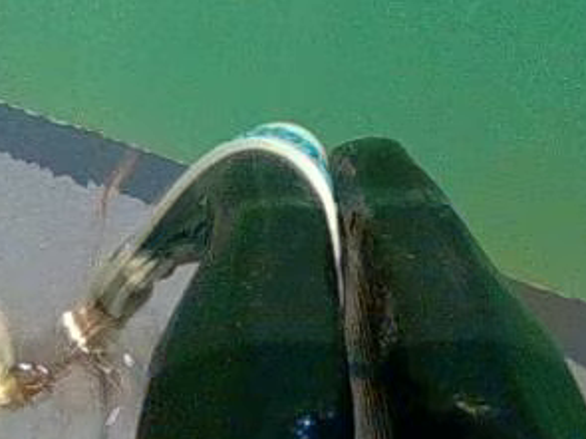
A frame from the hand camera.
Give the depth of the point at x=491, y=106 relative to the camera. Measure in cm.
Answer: Approximately 14 cm.
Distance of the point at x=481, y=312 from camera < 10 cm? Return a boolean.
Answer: True
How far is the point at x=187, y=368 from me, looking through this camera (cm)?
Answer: Approximately 6 cm.
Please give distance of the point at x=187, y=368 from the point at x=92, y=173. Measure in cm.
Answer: Approximately 13 cm.
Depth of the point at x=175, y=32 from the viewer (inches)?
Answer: Approximately 6 in.
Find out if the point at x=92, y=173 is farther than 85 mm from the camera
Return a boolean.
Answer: True
